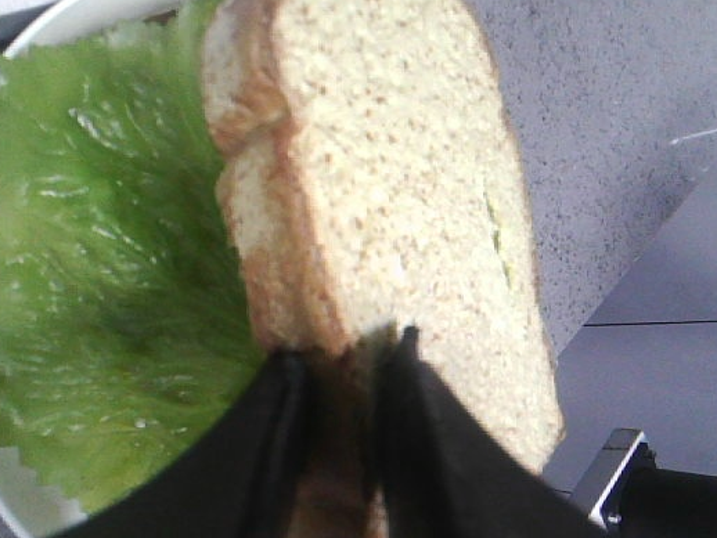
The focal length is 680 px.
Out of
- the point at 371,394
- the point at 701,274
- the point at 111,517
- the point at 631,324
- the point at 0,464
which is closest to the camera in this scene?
the point at 111,517

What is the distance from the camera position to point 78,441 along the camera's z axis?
0.507 ft

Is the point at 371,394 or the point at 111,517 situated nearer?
the point at 111,517

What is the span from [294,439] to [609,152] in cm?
31.8

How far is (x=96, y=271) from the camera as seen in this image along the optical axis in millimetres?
150

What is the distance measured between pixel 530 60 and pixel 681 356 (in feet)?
2.946

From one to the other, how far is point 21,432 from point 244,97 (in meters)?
0.094

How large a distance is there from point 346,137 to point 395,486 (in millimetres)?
56

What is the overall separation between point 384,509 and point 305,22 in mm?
79

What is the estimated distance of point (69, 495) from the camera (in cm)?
15.4

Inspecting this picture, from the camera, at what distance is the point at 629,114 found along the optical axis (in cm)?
38.6

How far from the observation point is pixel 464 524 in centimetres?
7.0

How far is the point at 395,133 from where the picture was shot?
0.123 metres

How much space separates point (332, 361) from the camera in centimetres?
10.6

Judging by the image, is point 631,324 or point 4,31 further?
point 631,324

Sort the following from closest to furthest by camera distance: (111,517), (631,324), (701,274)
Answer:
(111,517) < (701,274) < (631,324)

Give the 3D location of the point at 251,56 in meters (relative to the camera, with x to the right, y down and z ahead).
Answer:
(-0.016, -0.033, 0.104)

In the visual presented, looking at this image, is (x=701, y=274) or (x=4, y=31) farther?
(x=701, y=274)

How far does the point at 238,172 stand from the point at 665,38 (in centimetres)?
40.4

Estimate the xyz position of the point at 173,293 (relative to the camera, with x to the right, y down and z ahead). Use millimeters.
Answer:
(-43, 6, 157)

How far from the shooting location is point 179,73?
158 millimetres

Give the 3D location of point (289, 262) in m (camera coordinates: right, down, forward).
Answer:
(-0.011, -0.001, 0.105)

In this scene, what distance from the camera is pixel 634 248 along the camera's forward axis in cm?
37.4
